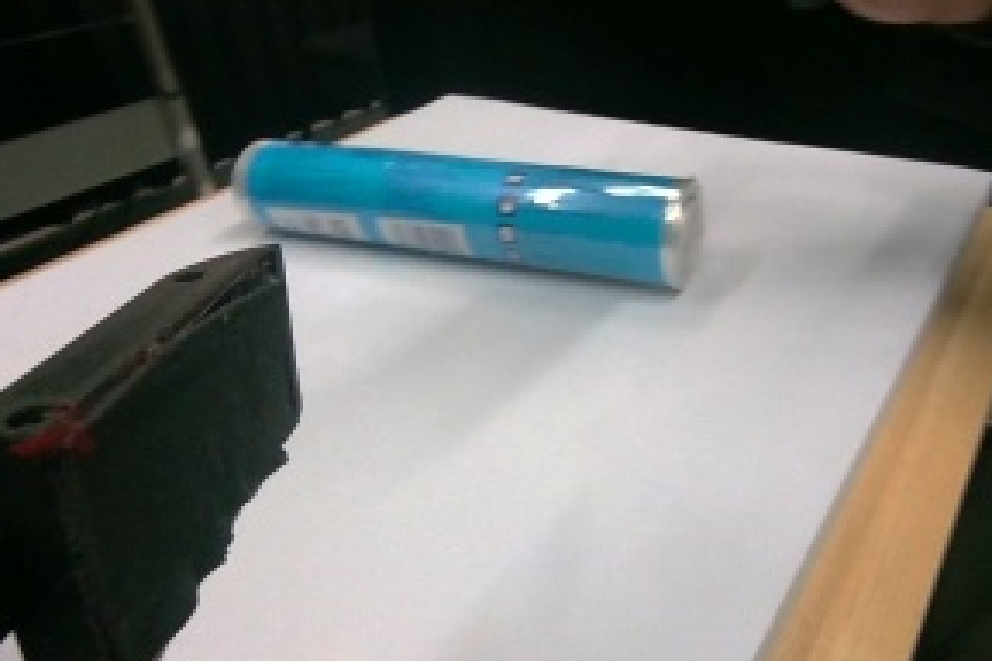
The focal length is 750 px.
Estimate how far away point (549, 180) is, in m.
0.419
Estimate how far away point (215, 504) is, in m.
0.076
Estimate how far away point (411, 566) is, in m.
0.266
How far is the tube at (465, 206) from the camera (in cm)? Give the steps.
Actual span ≈ 5.7 cm
Edge pixels: (461, 256), (470, 160)
Apparent span = √((470 - 461)² + (256 - 160)²) = 96 px
Distance from the camera = focal length · actual span / apparent span = 750 · 5.7 / 96 = 44.5 cm
